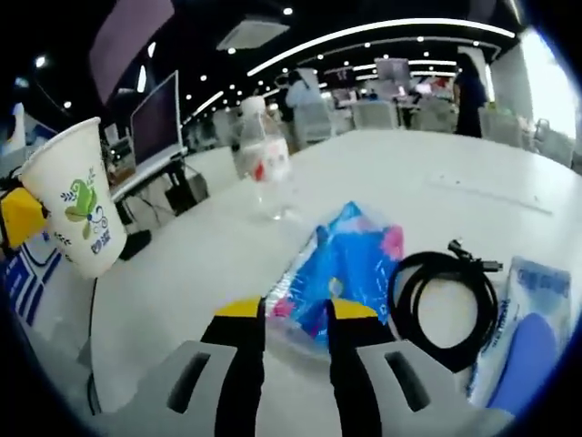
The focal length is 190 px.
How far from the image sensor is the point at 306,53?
12.330 ft

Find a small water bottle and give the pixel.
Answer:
[259,159]

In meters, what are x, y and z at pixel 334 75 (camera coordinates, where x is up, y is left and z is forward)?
(2.346, -0.663, 2.579)

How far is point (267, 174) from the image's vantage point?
0.243m

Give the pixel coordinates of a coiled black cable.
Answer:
(446,291)

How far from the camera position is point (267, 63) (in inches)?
142.34

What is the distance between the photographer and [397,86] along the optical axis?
7.049ft

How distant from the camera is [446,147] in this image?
0.425 m

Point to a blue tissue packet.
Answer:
[346, 264]

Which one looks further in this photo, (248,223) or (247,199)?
(247,199)

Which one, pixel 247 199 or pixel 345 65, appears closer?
pixel 247 199

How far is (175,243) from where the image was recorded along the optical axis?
0.975 ft

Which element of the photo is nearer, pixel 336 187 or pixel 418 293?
pixel 418 293

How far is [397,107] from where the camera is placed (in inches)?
89.19

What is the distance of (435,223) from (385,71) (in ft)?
10.114

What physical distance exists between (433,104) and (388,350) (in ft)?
9.815

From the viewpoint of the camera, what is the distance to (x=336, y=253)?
14.4cm

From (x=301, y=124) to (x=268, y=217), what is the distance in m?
2.335

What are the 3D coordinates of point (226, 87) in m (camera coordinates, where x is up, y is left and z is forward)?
(3.264, 1.746, 3.966)

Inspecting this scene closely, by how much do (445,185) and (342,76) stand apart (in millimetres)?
3212
